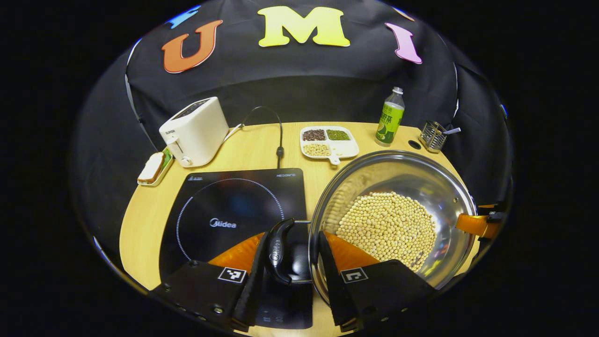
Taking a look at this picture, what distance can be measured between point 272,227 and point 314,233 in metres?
0.094

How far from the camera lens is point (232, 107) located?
0.512 m

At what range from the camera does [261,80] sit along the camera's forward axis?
0.446 meters

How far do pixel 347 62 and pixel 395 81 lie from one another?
23.5 centimetres

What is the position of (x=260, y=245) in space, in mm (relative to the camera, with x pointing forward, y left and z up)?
(111, 32, -73)

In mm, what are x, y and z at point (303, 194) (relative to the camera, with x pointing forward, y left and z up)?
(244, -8, -45)

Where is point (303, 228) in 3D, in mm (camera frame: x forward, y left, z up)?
(199, -7, -93)

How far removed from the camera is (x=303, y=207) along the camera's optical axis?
0.227 meters

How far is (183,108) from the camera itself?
1.483 ft

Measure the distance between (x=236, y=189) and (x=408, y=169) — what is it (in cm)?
29.3

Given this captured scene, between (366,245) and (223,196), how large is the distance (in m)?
0.242

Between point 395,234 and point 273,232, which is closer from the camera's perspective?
point 273,232

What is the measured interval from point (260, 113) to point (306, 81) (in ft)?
0.767

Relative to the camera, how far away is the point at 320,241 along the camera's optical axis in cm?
11.7

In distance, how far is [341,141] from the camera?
394mm

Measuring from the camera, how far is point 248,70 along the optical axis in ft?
1.337

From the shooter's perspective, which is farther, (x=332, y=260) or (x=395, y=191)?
(x=395, y=191)

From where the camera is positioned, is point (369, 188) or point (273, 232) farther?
point (369, 188)

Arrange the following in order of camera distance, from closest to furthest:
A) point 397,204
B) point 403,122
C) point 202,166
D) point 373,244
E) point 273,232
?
point 273,232
point 373,244
point 397,204
point 202,166
point 403,122

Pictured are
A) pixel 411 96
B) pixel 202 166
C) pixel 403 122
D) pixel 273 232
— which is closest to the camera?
pixel 273 232

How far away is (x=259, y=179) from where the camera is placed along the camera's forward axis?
0.876ft

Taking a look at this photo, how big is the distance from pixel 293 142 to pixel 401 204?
331mm

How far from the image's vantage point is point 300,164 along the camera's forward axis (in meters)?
0.356
